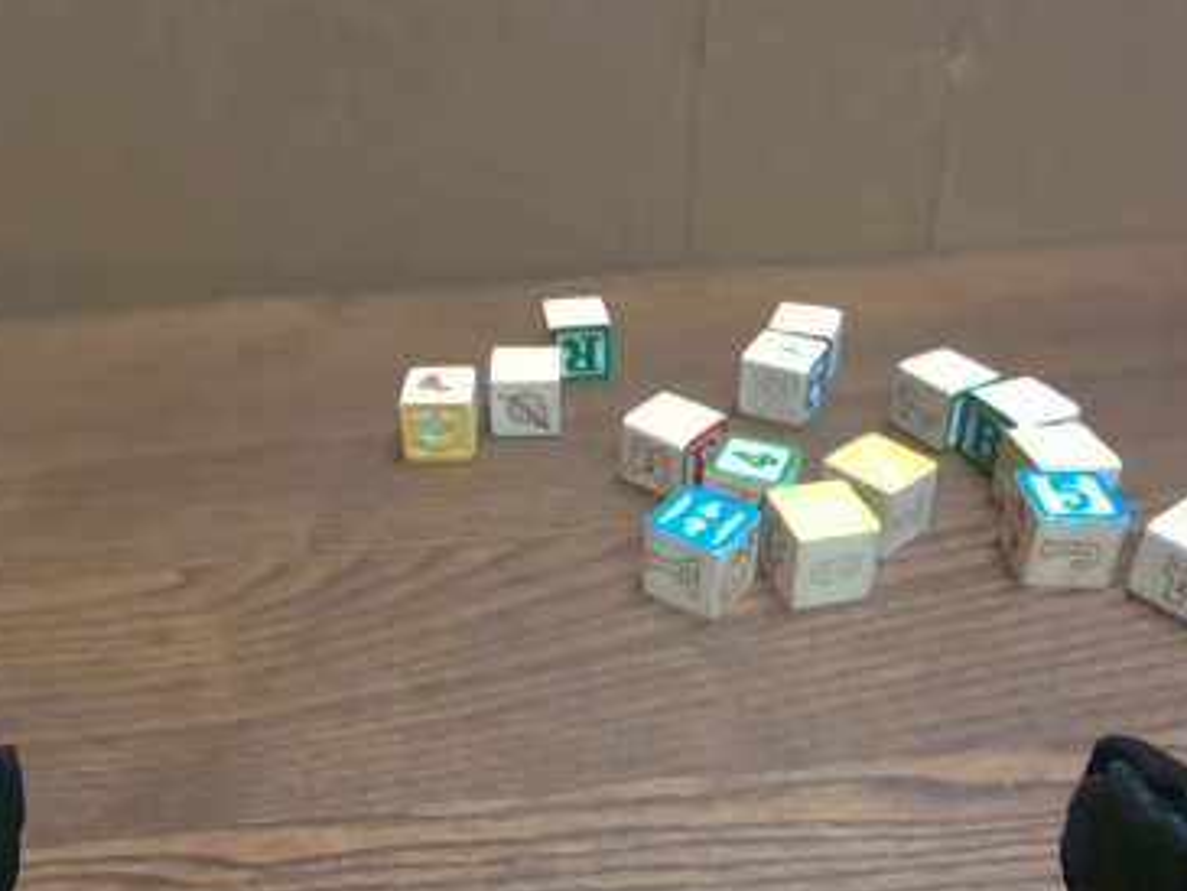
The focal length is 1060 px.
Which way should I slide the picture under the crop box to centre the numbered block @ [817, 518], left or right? Left.
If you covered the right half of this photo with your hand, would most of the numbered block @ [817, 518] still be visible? No.
